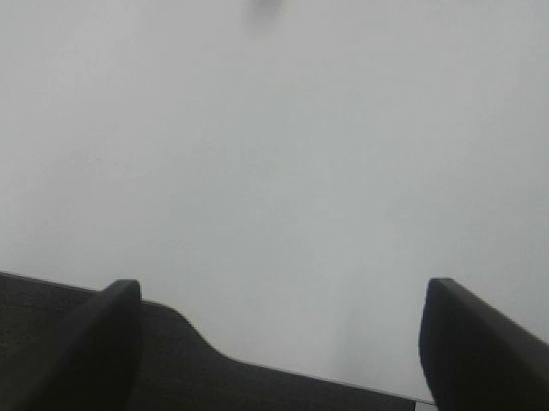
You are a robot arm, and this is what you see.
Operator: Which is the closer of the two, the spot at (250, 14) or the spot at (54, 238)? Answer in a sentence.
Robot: Of the spot at (250, 14) and the spot at (54, 238), the lower depth value goes to the spot at (54, 238).
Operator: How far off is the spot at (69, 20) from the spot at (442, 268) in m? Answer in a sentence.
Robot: The actual distance between the spot at (442, 268) and the spot at (69, 20) is close to 0.360 m.
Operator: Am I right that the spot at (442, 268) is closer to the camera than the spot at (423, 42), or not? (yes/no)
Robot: Yes
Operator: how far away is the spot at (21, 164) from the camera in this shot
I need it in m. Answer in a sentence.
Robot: The estimated depth of the spot at (21, 164) from the camera is 0.376 m.
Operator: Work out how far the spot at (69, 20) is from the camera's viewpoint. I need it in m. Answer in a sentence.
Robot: Looking through the camera, the spot at (69, 20) is about 0.424 m away.
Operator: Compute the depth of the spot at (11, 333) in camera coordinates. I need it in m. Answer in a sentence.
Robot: The distance from the camera to the spot at (11, 333) comes out to 1.088 m.
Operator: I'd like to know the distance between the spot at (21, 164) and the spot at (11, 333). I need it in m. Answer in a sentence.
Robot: Measured point to point, the spot at (21, 164) and the spot at (11, 333) are 0.857 m apart.
